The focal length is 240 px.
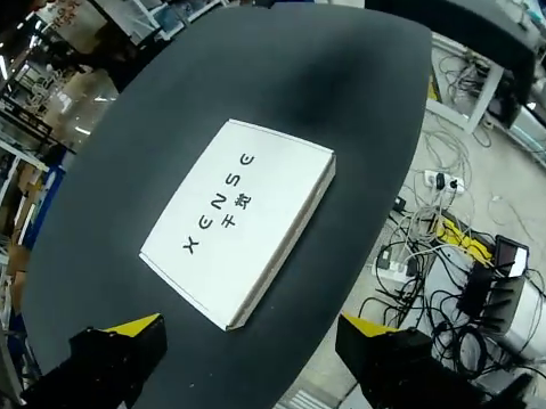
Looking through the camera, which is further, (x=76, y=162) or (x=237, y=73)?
(x=76, y=162)

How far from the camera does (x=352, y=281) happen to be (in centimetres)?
22.4

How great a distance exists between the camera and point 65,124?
2.593 m

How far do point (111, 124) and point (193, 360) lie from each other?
1.861 feet

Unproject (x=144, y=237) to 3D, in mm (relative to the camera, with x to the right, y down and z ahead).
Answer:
(-188, 45, 313)

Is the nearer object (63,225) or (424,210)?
(63,225)

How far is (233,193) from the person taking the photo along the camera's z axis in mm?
242

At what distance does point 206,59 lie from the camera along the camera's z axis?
466 millimetres

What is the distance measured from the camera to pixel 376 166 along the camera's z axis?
0.265 meters

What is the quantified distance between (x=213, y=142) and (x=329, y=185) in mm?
145

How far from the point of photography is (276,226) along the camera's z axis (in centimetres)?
21.8

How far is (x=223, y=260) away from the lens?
0.217m

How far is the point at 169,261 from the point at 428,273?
918mm

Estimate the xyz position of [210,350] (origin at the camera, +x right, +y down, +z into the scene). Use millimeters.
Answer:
(-69, 164, 228)

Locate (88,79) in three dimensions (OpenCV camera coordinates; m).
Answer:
(-3.374, -2.589, 3.115)

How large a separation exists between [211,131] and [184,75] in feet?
0.760

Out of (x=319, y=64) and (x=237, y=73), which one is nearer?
(x=319, y=64)

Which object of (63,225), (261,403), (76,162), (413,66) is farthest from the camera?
(76,162)

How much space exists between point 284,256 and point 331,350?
78.9 cm

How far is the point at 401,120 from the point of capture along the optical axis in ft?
0.923

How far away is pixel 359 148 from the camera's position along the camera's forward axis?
28.0 cm

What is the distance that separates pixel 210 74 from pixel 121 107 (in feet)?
0.905

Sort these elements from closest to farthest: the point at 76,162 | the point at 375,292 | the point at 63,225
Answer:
1. the point at 63,225
2. the point at 76,162
3. the point at 375,292
